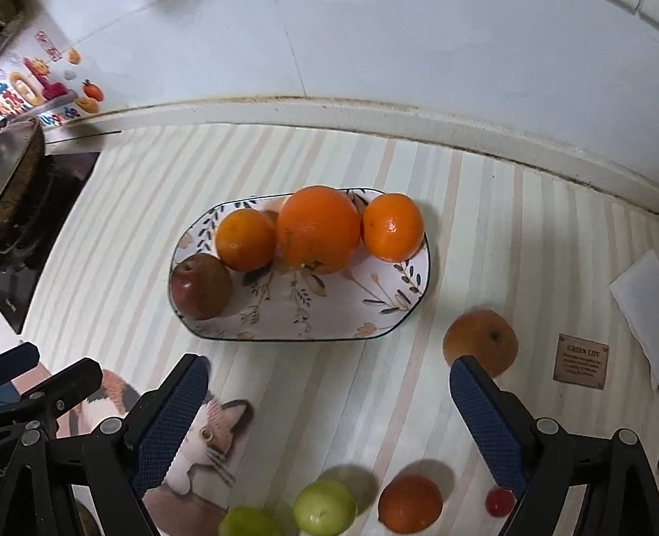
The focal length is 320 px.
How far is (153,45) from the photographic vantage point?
32.8cm

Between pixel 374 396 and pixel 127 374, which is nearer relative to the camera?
pixel 374 396

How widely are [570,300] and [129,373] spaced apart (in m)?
0.513

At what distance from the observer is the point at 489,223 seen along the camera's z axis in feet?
1.067

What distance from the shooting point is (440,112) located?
342 mm

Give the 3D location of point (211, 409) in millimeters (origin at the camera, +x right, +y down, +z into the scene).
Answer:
(-122, 146, 298)

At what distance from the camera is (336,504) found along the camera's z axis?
20.5 centimetres

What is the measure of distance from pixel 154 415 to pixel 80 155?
0.746 metres

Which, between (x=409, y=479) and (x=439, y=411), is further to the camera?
(x=439, y=411)

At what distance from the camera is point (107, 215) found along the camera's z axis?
43.6 centimetres

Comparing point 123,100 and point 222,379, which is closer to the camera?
point 222,379

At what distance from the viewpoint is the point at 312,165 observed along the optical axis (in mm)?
393

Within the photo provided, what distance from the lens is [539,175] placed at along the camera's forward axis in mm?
336

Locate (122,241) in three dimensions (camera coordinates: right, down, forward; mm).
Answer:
(-305, -39, 407)

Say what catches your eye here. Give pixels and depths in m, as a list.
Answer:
- counter (514,238): 0.314 m
- plate (382,317): 0.290 m

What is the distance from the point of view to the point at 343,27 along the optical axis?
10.62 inches

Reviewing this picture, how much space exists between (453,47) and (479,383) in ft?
1.029

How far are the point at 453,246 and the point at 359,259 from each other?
100 millimetres
